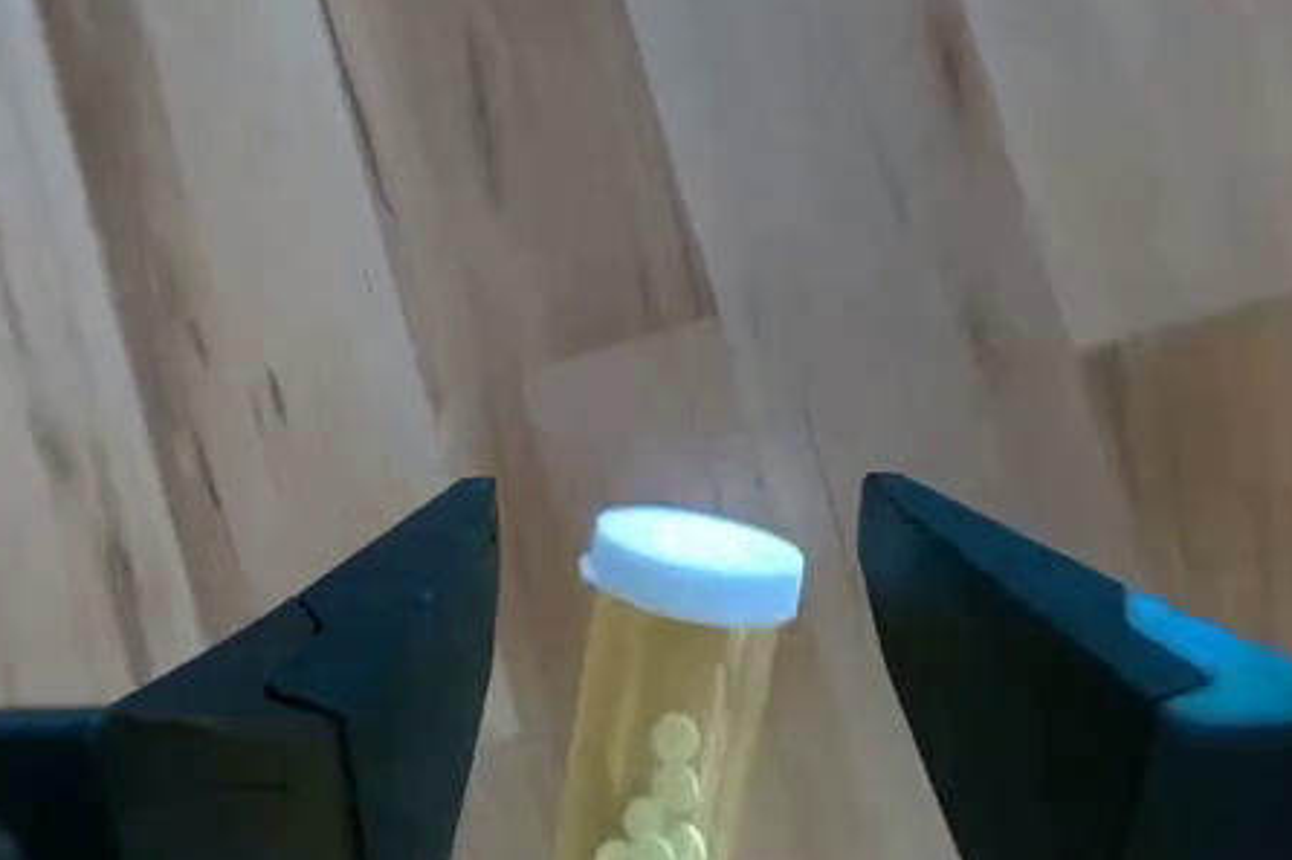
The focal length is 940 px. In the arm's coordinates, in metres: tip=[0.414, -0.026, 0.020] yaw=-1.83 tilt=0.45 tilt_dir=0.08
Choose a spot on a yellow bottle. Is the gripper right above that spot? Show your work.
Yellow bottle: pixel (670, 670)
Spot straight below the gripper: (708, 492)
Error right in the picture ≈ -0.004 m
Error up in the picture ≈ -0.023 m
Picture right, in the arm's axes = (cos(yaw), sin(yaw)) = (cos(-1.83), sin(-1.83)) = (-0.256, -0.967)
Picture up, in the arm's axes = (-sin(yaw), cos(yaw)) = (0.967, -0.256)
Move = error right * picture right + error up * picture up = -0.004 * (-0.256, -0.967) + (-0.023) * (0.967, -0.256) = (-0.021, 0.010) m
Target = tip + move = (0.414, -0.026) + (-0.021, 0.010) = (0.393, -0.016) m
Distance to move = sqrt((-0.021)^2 + 0.010^2) = 0.023 m
Lined up (within 0.02 m)? 0.023 >= 0.02, so no
